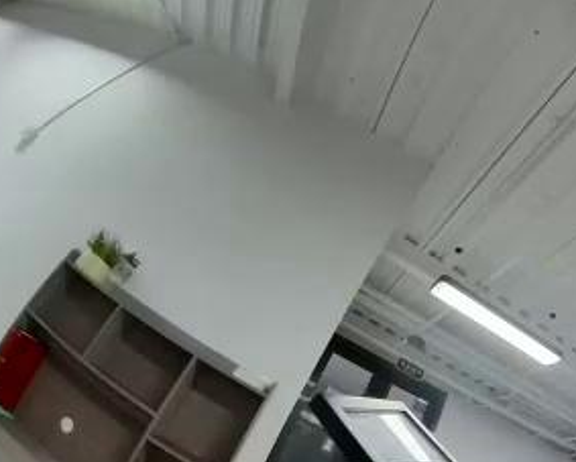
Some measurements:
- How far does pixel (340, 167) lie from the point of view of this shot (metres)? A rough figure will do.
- 1.67m
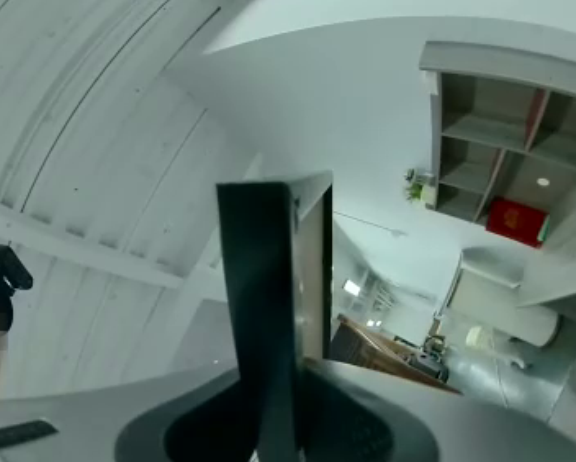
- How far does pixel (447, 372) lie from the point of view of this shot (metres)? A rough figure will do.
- 2.92m
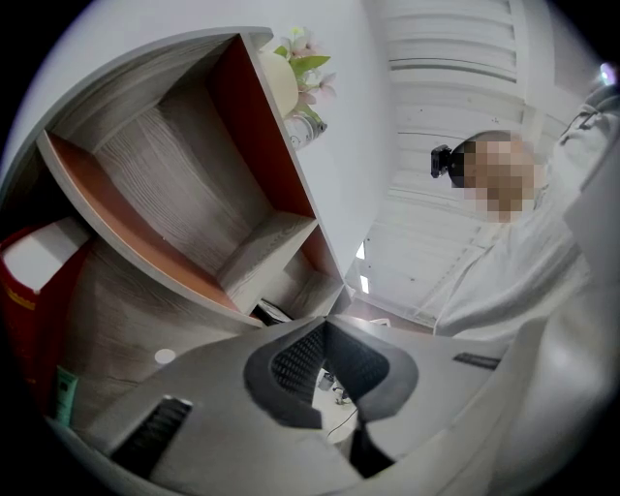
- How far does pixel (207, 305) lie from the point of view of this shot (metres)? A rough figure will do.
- 0.15m
